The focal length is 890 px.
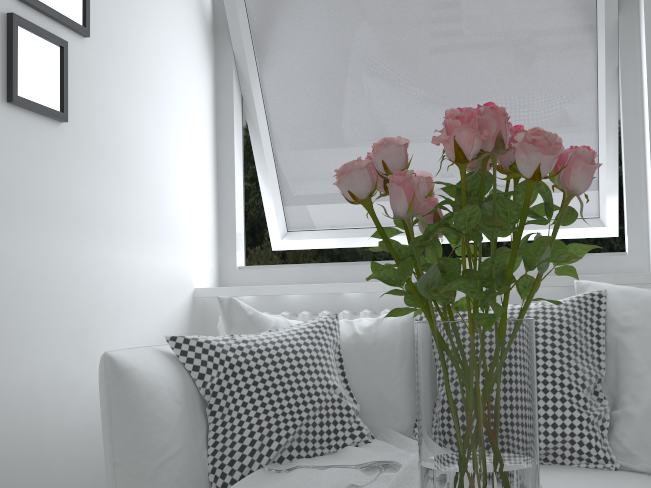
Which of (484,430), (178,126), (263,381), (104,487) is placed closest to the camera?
(484,430)

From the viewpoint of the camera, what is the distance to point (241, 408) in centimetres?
204

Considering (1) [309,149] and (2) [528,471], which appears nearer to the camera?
(2) [528,471]

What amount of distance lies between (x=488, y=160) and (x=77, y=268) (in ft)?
4.16

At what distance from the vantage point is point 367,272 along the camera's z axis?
2938 mm

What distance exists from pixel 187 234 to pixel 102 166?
55cm

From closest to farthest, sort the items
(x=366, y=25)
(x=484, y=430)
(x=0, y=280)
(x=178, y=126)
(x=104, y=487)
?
(x=484, y=430) → (x=0, y=280) → (x=104, y=487) → (x=178, y=126) → (x=366, y=25)

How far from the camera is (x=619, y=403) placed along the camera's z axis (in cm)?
210

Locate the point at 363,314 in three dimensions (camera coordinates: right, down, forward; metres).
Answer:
(0.11, 0.21, 2.64)

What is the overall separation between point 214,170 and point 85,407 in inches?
43.8

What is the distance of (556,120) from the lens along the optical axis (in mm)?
3008

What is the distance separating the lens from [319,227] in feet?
11.1

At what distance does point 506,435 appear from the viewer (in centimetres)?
111

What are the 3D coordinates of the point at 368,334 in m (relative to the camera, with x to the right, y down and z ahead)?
(0.12, 0.24, 2.36)

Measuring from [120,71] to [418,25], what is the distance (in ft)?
3.42

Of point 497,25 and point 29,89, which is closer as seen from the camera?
point 29,89

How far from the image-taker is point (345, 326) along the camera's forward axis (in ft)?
7.86

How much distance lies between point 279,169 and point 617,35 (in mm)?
1279

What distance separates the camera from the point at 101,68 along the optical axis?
2351 millimetres

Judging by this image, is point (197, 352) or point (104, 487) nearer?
point (197, 352)

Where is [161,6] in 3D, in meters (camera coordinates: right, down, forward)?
(-0.49, -0.71, 2.72)

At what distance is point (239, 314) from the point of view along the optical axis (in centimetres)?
231

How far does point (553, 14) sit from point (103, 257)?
63.6 inches
